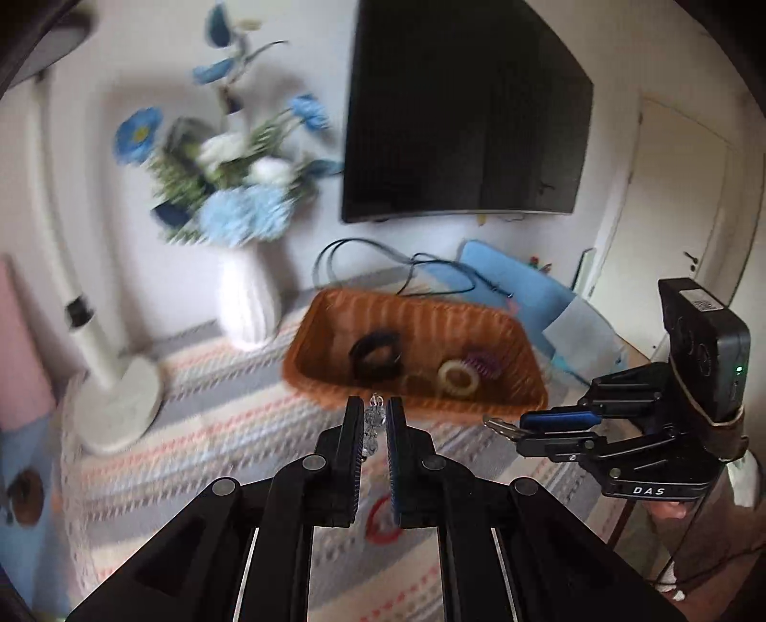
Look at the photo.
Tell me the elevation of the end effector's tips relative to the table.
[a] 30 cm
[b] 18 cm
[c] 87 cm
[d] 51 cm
[b]
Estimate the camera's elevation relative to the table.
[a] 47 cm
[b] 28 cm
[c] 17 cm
[b]
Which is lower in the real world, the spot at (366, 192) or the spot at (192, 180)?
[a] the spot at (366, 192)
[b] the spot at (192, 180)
[a]
